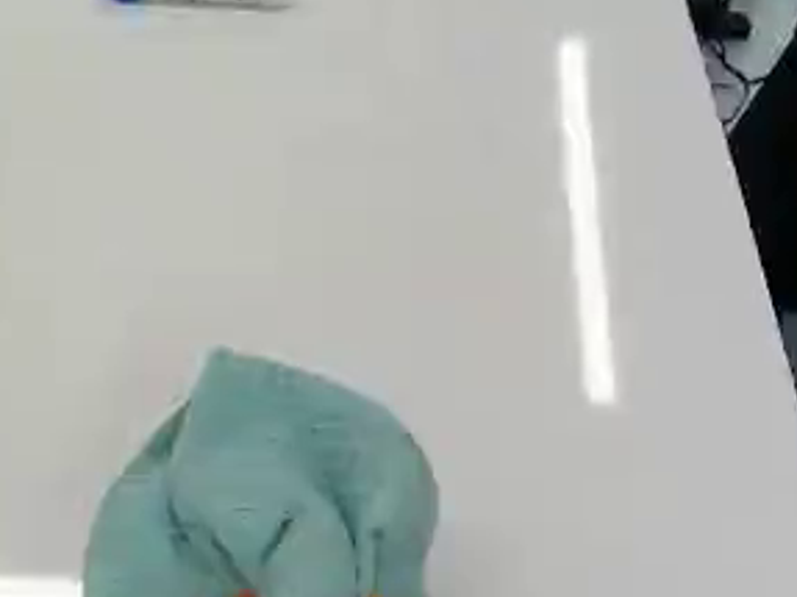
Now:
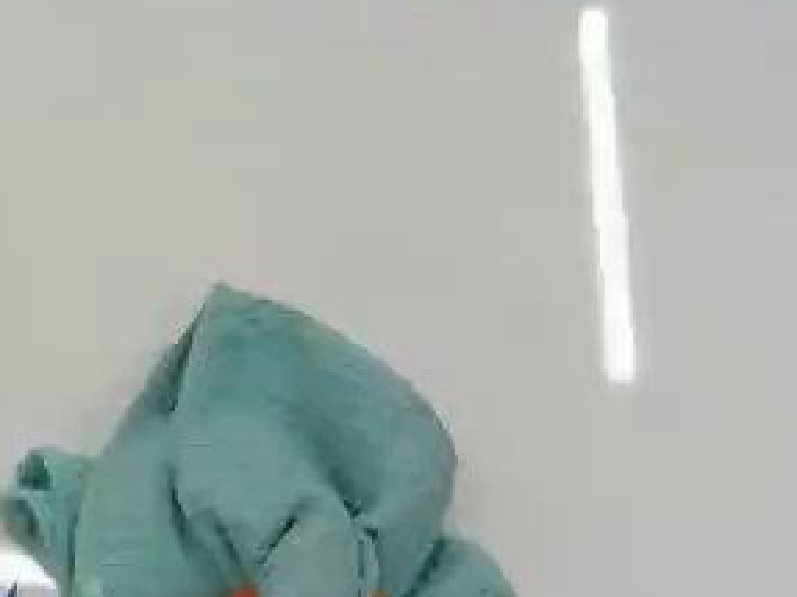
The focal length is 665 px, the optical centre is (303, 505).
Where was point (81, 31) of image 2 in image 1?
[100, 183]
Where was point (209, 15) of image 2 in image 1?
[203, 168]
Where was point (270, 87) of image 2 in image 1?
[252, 229]
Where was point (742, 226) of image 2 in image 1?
[624, 340]
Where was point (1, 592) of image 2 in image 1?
out of view
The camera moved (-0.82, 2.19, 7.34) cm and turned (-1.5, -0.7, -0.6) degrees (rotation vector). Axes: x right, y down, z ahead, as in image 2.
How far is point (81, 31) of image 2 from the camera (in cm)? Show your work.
Same point in image 1: (100, 183)
Lens distortion: small
Corrected for the turn = (100, 183) rotated by (1.5, 0.7, 0.6) degrees = (110, 160)
Disparity in y = 160 − 31 = 129 px
Pixels from centre = 160 − 505 = -345 px
Depth = (focal length × move down − pixels from centre × move ahead) ÷ disparity = (665 × 2.19 − (-345) × 7.34) ÷ 129 = (1456.35 − (-2532.3)) ÷ 129 = 3988.65 ÷ 129 = 30.9 cm
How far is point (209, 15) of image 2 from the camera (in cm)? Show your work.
Same point in image 1: (203, 168)
Lens distortion: small
Corrected for the turn = (203, 168) rotated by (1.5, 0.7, 0.6) degrees = (214, 145)
Disparity in y = 145 − 15 = 130 px
Pixels from centre = 145 − 505 = -360 px
Depth = (focal length × move down − pixels from centre × move ahead) ÷ disparity = (665 × 2.19 − (-360) × 7.34) ÷ 130 = (1456.35 − (-2642.4)) ÷ 130 = 4098.75 ÷ 130 = 31.5 cm
